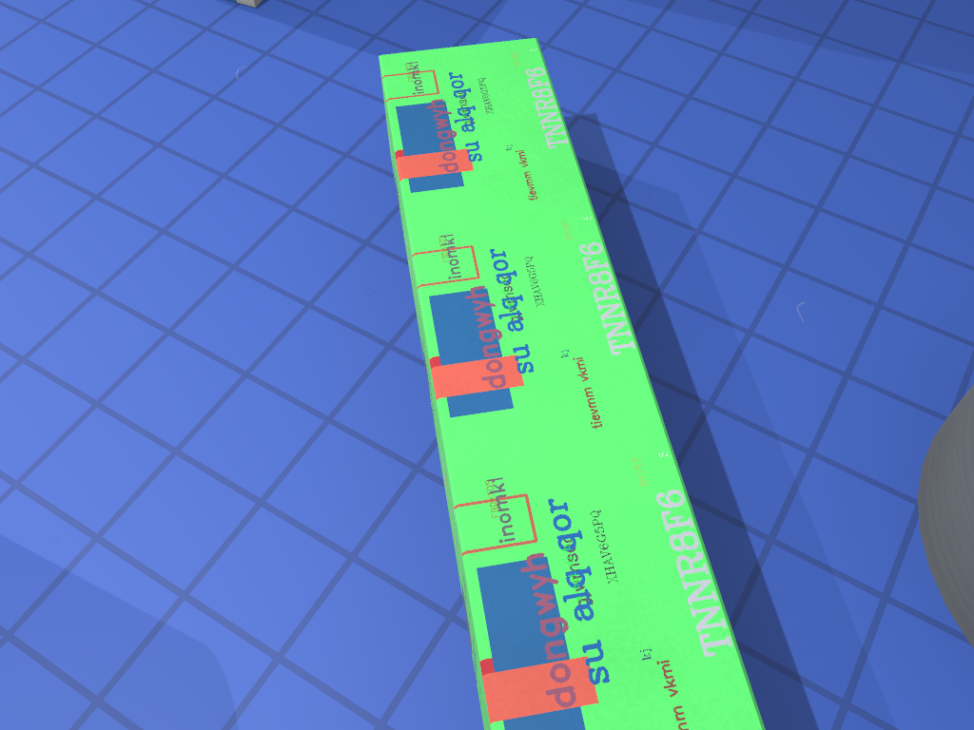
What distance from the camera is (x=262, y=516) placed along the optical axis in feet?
0.73

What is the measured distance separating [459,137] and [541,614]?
13.0 centimetres

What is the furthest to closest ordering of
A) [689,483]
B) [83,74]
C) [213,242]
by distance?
[83,74], [213,242], [689,483]

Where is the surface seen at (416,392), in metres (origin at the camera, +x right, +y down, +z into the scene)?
(-0.019, 0.007, 0.243)

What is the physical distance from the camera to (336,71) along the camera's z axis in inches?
12.56

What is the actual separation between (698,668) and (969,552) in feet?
0.25

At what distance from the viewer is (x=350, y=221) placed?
0.28 meters

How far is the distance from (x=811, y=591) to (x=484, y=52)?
0.17m

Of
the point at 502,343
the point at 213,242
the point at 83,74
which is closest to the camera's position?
the point at 502,343

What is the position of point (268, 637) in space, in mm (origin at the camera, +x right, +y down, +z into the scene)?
(-49, 61, 206)

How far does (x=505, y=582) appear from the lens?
0.17 m

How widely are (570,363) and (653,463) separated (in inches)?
1.16

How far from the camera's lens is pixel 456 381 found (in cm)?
19.8

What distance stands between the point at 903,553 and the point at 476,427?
109 mm

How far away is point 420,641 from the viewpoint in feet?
0.67

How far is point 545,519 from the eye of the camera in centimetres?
17.9

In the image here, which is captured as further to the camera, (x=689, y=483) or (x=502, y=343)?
(x=689, y=483)

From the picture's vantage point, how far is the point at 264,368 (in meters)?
0.25

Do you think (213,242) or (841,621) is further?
(213,242)

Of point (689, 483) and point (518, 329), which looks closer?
point (518, 329)

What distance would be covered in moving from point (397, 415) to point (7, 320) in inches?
4.56

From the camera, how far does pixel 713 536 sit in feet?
0.72

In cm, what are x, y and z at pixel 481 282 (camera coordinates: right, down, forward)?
(-0.1, -1.9, 21.3)
